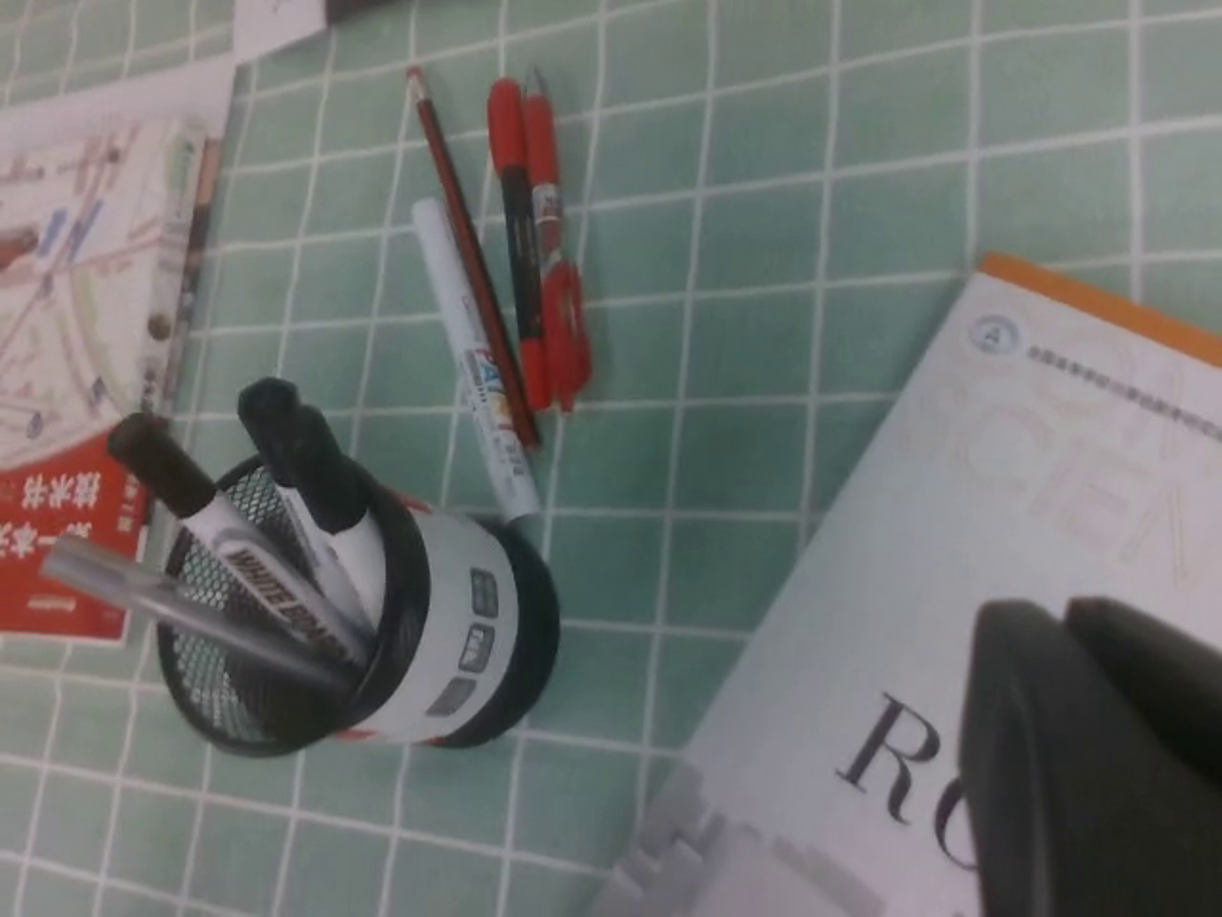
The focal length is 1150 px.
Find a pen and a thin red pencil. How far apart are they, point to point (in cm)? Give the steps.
Pen: at (197, 507), depth: about 28.4 cm
Thin red pencil: at (461, 218), depth: about 46.8 cm
Gap across the image: about 11.9 cm
Depth gap = 46.8 - 28.4 = 18.4 cm
Total distance = sqrt(gap across the image^2 + depth gap^2) = sqrt(11.9^2 + 18.4^2) = 21.9 cm
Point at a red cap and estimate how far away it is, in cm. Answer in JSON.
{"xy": [506, 128], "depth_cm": 46.2}
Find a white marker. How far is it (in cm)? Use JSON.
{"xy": [506, 467], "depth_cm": 41.8}
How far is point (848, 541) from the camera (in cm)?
34.9
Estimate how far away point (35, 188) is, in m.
0.569
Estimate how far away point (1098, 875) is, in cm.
6.7
